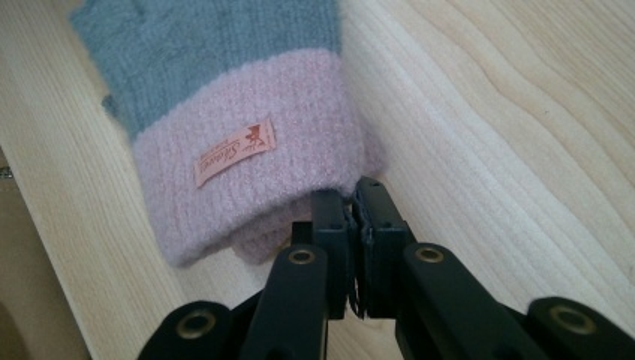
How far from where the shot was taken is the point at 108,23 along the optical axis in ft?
0.449

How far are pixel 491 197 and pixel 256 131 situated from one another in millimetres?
113

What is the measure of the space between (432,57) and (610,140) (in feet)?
0.297

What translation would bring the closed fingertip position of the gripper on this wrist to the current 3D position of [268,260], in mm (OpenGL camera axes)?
(-30, -27, -32)

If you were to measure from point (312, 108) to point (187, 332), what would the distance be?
7.0 centimetres

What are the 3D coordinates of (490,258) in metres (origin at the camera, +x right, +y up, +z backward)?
(0.078, -0.035, -0.144)

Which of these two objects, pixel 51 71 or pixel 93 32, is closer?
pixel 93 32

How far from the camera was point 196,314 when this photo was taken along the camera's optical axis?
0.190ft

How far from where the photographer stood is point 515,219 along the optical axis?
0.146m

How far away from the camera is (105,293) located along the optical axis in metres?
0.150

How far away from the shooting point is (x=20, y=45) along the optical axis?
6.97 inches

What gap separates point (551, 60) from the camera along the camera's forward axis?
15.9 centimetres

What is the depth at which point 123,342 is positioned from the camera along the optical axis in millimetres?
146

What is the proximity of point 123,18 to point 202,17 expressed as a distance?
35 mm

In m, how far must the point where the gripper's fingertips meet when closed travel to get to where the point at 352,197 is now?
0.015

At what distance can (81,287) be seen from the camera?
15.1 cm

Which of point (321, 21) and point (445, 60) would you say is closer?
point (321, 21)

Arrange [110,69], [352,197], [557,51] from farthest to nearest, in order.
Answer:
[557,51] > [110,69] > [352,197]

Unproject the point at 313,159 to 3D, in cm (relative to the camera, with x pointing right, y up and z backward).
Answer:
(-0.1, 0.6, -9.5)

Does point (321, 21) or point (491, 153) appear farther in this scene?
point (491, 153)

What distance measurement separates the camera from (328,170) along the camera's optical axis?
3.75 inches

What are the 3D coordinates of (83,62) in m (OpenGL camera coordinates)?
(-0.125, 0.064, -0.173)

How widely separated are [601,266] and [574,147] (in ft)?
0.176

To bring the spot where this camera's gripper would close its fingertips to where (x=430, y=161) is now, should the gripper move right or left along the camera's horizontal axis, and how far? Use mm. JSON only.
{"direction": "right", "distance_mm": 45}

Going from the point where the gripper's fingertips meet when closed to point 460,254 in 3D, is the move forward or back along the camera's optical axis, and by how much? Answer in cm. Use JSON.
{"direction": "forward", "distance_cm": 3.3}

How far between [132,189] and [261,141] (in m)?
0.097

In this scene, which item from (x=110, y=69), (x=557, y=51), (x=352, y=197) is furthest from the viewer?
(x=557, y=51)
